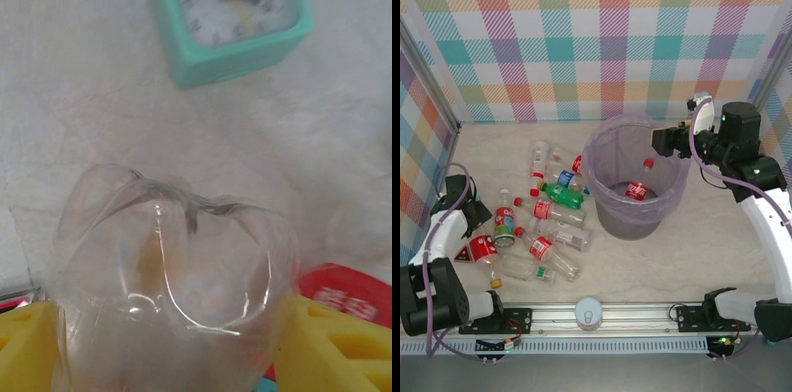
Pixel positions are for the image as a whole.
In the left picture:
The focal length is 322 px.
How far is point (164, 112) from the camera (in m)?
0.16
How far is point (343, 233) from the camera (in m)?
0.17
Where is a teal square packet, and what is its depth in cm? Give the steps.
Position in the image: (237, 37)
Opposite edges: (164, 44), (297, 44)
Size in the image = 297 - 164 = 133 px
True size ≈ 6.1 cm
Distance = focal length * true size / size in the image = 322 * 6.1 / 133 = 14.8 cm
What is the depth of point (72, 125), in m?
0.16
